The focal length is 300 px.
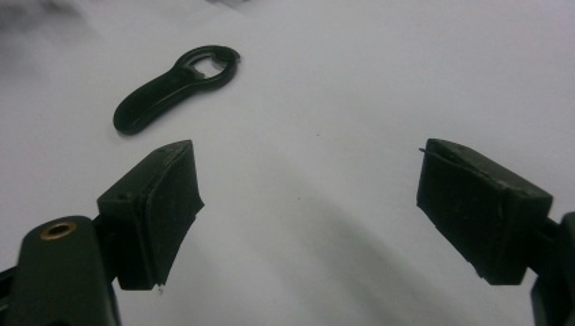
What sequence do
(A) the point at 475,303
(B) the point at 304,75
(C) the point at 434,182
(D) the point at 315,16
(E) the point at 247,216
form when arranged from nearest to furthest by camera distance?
(C) the point at 434,182
(A) the point at 475,303
(E) the point at 247,216
(B) the point at 304,75
(D) the point at 315,16

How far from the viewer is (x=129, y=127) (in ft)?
0.624

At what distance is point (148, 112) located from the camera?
0.194 metres

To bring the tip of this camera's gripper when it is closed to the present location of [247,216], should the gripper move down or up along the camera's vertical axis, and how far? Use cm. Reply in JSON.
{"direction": "down", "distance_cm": 2.1}

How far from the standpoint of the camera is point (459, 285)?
0.123 meters

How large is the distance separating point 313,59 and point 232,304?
0.167m

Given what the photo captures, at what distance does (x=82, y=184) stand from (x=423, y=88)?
21.8 cm

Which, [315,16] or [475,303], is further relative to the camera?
[315,16]

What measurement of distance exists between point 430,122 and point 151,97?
0.584 feet

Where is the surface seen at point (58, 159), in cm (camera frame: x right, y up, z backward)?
(-14.9, 0.2, -19.1)

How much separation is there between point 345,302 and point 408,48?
0.173m

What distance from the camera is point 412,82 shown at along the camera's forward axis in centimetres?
18.9

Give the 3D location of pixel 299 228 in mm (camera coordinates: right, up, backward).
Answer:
(6, -32, -145)

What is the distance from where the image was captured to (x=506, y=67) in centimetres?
18.5

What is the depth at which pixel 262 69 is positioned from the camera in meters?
0.213

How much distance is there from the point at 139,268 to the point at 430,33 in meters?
0.232

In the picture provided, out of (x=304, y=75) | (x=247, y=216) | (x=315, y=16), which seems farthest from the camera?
(x=315, y=16)

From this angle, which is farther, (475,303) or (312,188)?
(312,188)

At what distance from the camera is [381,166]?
0.159 meters

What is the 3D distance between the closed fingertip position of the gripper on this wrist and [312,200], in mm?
42

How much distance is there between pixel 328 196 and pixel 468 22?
6.83 inches

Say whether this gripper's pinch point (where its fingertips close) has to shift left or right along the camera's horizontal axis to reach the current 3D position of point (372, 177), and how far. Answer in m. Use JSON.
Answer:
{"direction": "right", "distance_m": 0.036}

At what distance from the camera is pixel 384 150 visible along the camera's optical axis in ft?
0.539

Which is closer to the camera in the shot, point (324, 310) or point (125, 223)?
point (125, 223)

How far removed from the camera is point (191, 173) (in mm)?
95

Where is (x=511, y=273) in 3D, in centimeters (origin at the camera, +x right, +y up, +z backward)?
(5.5, -2.7, -7.2)

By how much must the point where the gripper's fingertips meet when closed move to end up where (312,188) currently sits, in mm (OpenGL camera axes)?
(5, -7, -44)
